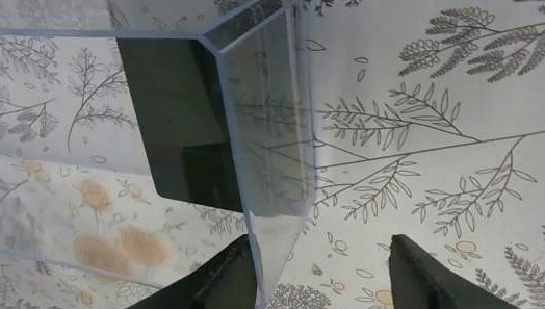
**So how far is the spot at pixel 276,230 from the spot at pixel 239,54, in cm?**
7.6

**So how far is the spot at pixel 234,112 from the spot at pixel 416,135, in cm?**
7.1

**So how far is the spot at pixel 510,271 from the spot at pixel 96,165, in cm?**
20.4

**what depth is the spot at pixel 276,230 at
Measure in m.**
0.179

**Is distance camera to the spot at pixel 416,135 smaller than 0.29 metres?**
Yes.

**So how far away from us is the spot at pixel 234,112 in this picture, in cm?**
13.5

